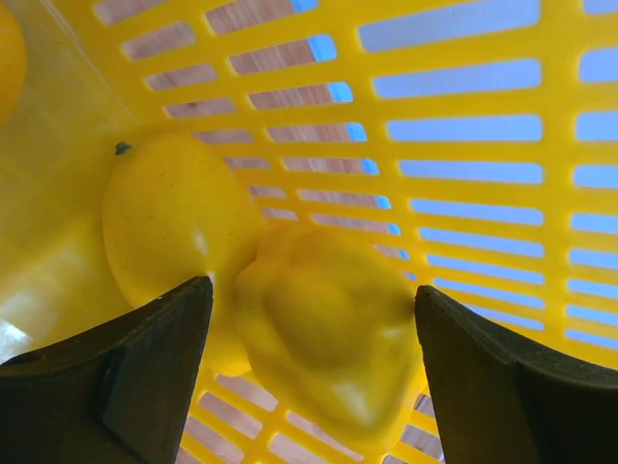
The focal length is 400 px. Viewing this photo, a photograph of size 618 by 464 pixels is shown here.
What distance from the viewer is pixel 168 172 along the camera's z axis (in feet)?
0.497

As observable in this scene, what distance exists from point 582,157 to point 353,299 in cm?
7.5

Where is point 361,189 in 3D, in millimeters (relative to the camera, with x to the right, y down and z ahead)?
(19, -15, 145)

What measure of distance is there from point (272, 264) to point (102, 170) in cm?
8.5

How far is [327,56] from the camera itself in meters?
0.115

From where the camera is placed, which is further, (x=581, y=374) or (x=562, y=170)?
(x=562, y=170)

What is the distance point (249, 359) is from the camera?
14.8cm

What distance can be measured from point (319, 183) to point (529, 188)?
0.071 meters

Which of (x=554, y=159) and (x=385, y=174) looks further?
(x=385, y=174)

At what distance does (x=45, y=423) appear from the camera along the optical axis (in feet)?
0.199

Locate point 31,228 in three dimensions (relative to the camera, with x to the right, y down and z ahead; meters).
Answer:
(-0.106, -0.001, 0.152)

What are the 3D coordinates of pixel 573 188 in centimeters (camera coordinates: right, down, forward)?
(7.0, -1.2, 10.6)

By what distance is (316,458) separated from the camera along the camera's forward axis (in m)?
0.178

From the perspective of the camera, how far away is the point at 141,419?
94 millimetres

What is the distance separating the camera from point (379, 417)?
13.1 cm

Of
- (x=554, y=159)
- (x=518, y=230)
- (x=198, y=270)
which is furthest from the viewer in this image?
(x=198, y=270)

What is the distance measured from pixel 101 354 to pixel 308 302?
6.5 cm

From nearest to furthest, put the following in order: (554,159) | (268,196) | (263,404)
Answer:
1. (554,159)
2. (268,196)
3. (263,404)

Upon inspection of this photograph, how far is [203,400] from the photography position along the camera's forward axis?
8.27 inches

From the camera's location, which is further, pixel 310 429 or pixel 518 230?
pixel 310 429

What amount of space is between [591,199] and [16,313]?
7.79 inches

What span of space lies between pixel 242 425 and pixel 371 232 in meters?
0.118

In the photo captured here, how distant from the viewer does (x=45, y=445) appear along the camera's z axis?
63 mm
